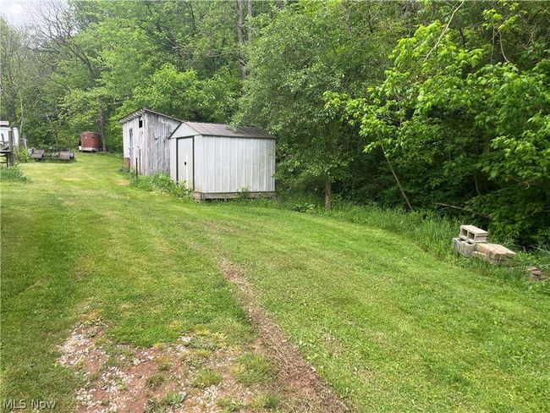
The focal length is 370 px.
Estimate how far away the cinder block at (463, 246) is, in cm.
500.0
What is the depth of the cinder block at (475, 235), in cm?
496.5
